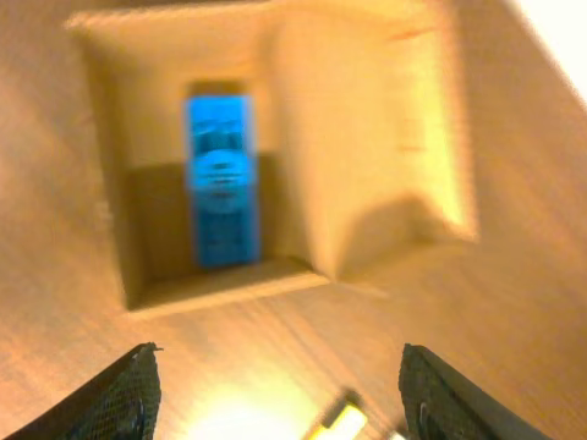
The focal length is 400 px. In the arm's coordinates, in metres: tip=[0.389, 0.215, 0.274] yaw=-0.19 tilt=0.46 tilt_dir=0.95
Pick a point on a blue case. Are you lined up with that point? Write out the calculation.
Blue case: at (221, 183)
Spot straight below the gripper: (223, 253)
Error right in the picture: about -0.002 m
Error up in the picture: about 0.062 m
Picture right, in the arm's axes = (cos(yaw), sin(yaw)) = (cos(-0.19), sin(-0.19)) = (0.982, -0.189)
Picture up, in the arm's axes = (-sin(yaw), cos(yaw)) = (0.189, 0.982)
Move = error right * picture right + error up * picture up = -0.002 * (0.982, -0.189) + 0.062 * (0.189, 0.982) = (0.010, 0.061) m
New position = tip + move = (0.389, 0.215) + (0.010, 0.061) = (0.399, 0.276) m
Length of the move = sqrt(0.010^2 + 0.061^2) = 0.062 m
Lined up (within 0.02 m)? 0.062 >= 0.02, so no
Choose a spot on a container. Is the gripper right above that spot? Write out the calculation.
Container: at (371, 146)
Spot straight below the gripper: (223, 253)
Error right in the picture: about 0.122 m
Error up in the picture: about 0.094 m
Picture right, in the arm's axes = (cos(yaw), sin(yaw)) = (cos(-0.19), sin(-0.19)) = (0.982, -0.189)
Picture up, in the arm's axes = (-sin(yaw), cos(yaw)) = (0.189, 0.982)
Move = error right * picture right + error up * picture up = 0.122 * (0.982, -0.189) + 0.094 * (0.189, 0.982) = (0.138, 0.069) m
New position = tip + move = (0.389, 0.215) + (0.138, 0.069) = (0.527, 0.284) m
Length of the move = sqrt(0.138^2 + 0.069^2) = 0.154 m
Lined up (within 0.02 m)? 0.154 >= 0.02, so no
